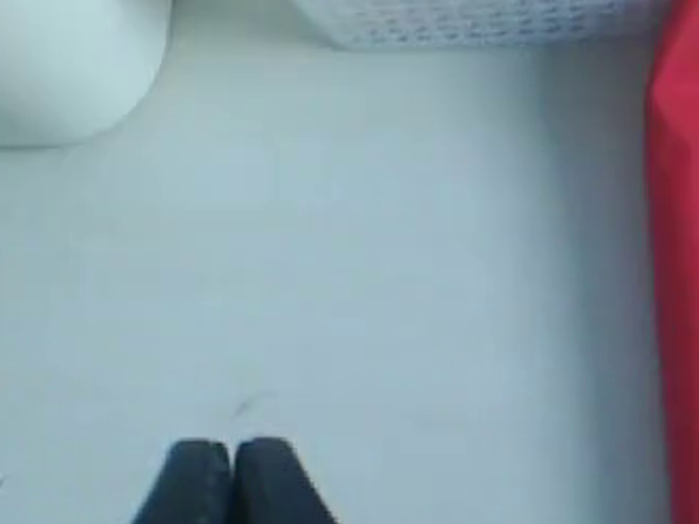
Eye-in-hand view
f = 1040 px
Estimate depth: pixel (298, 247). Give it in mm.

388 mm

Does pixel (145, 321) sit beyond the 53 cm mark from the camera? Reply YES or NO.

NO

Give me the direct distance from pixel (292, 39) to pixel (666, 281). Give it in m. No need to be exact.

0.17 m

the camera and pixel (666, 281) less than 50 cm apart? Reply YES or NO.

YES

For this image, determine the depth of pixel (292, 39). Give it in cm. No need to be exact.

41 cm

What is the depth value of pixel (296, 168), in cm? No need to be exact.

40 cm

